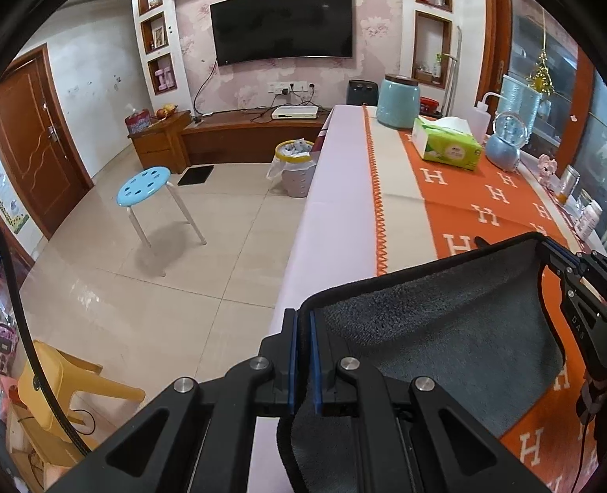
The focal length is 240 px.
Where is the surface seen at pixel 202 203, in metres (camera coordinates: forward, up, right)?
(1.583, 0.307, -0.712)

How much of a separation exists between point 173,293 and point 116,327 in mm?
410

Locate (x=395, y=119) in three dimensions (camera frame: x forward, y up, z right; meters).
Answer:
(0.510, 0.318, 0.230)

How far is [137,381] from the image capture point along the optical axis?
79.1 centimetres

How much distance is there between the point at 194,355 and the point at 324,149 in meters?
0.956

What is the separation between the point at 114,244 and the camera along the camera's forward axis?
136.5 centimetres

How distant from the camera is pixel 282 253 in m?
1.277

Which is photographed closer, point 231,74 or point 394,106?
point 394,106

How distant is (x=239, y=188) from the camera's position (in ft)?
5.523

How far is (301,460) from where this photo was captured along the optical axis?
0.108 m

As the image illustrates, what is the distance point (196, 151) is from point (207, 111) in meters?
0.456

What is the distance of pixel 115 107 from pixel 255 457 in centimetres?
372.2

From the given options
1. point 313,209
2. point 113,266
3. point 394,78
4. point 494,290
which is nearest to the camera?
point 494,290

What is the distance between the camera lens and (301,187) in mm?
1514

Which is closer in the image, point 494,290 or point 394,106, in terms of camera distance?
point 494,290

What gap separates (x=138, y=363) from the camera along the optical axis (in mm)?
847

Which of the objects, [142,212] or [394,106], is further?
[142,212]

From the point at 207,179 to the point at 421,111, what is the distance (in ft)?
5.560

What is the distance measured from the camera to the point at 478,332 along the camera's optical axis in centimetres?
17.4

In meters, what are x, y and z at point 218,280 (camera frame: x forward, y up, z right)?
(1.164, -0.172, -0.432)

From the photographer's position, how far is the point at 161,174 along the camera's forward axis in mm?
993

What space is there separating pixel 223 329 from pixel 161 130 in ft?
5.491

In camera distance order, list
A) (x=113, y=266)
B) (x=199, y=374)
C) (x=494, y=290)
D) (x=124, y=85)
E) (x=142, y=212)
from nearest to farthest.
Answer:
(x=494, y=290)
(x=199, y=374)
(x=113, y=266)
(x=142, y=212)
(x=124, y=85)
